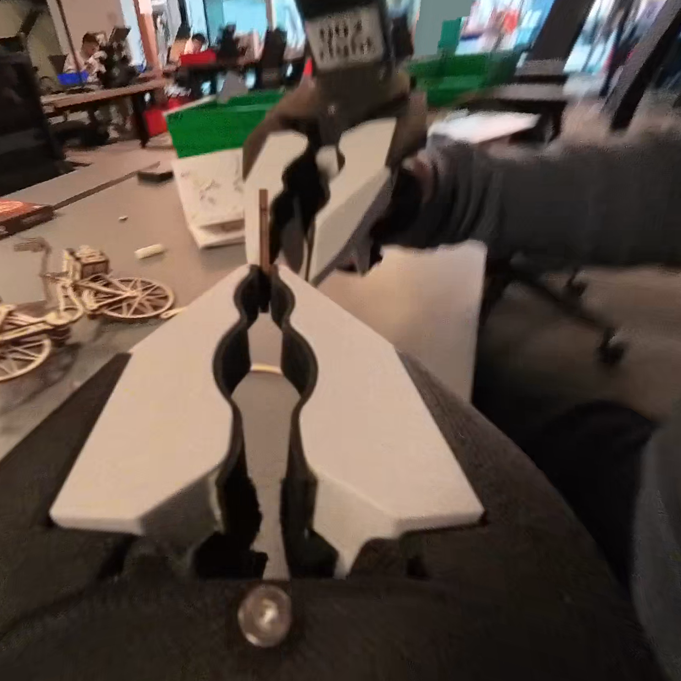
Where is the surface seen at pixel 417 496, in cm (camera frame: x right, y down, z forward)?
(1.0, 2.3, 7.2)

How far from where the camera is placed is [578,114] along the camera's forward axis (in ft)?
12.548

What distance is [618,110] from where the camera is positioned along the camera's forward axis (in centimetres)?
104.9

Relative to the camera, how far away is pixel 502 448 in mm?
82

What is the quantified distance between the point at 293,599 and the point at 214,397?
3.9 cm

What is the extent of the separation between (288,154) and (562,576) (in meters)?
0.203

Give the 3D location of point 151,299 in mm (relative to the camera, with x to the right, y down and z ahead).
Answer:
(-160, -35, 346)

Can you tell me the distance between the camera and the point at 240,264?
41.6cm

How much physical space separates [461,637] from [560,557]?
0.071 feet

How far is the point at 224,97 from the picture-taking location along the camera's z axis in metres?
0.796

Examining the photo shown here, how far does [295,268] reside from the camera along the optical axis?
23.5cm

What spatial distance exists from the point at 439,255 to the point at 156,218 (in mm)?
355

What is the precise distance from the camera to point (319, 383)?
0.090m

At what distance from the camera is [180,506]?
0.212ft

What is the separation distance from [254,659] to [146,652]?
12 mm

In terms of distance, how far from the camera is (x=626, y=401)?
1284mm

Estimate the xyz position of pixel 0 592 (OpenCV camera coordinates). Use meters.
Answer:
(-0.043, 0.031, 0.051)

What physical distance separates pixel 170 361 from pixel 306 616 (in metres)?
0.055
